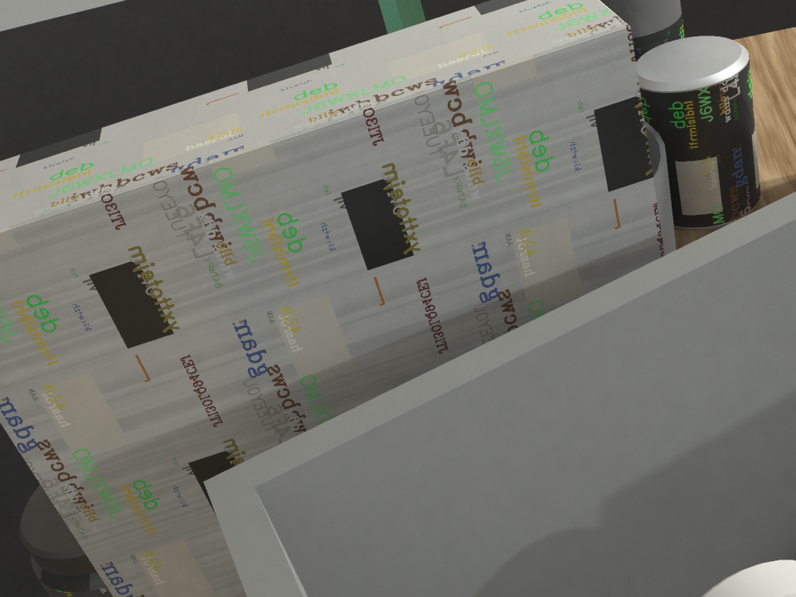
the can located at <703, 128> depth from viewpoint: 64.7 cm
point <414, 387> distance from lens: 28.6 cm
estimated depth of point <241, 173>: 29.6 cm
distance from camera to point <566, 6>: 31.5 cm
